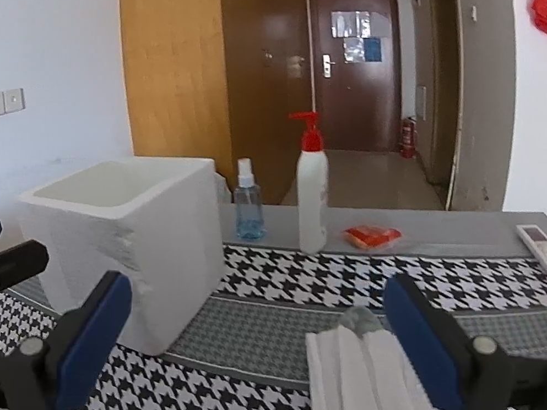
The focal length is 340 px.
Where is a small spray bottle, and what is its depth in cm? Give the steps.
Pixel: (248, 195)
Edge pixels: (245, 158), (251, 240)
Size in pixels = √((251 − 245)² + (240 − 158)²) = 82 px
Physical size ≈ 13.1 cm
Depth = focal length × physical size / size in pixels = 340 × 13.1 / 82 = 54.3 cm
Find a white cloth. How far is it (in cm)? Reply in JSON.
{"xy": [371, 399], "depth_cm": 21.9}
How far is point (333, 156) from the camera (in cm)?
370.4
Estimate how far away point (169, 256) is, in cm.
31.4
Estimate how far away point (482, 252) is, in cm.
42.1
